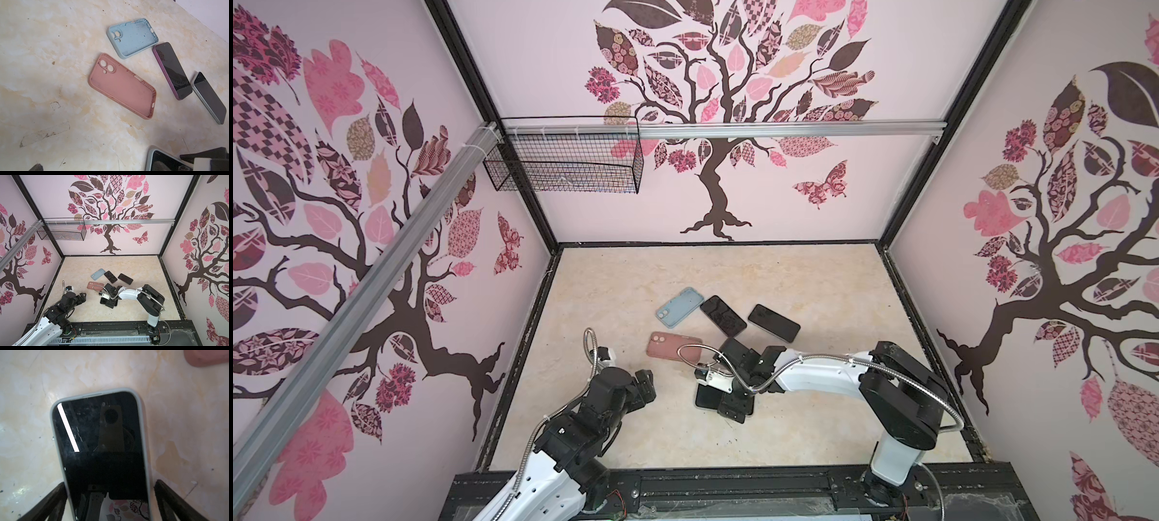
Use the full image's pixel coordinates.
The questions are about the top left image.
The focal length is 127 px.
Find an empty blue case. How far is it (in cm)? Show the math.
Location: (132, 37)
Edge pixels: (125, 22), (140, 52)
Apparent span = √((140 - 125)² + (52 - 22)²) = 34 px
Actual span ≈ 7.8 cm
Distance = focal length · actual span / apparent span = 127 · 7.8 / 34 = 29.1 cm
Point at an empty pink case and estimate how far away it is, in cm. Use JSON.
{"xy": [122, 85], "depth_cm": 26.0}
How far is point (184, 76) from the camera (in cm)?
34.6
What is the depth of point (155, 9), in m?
0.392
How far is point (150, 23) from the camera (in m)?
0.363
